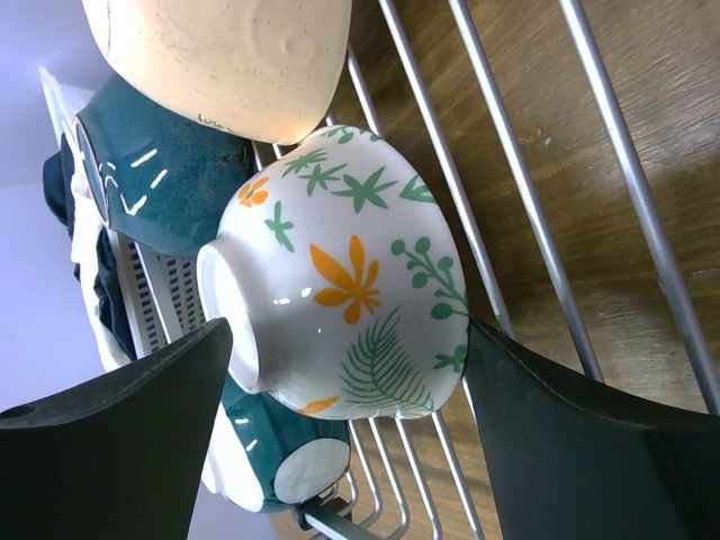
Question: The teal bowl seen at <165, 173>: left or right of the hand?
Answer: left

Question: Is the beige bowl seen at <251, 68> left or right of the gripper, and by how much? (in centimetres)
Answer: 3.0 centimetres to the left

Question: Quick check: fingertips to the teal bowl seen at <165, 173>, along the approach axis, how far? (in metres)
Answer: about 0.096 metres

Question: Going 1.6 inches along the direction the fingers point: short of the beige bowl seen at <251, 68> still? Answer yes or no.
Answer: yes

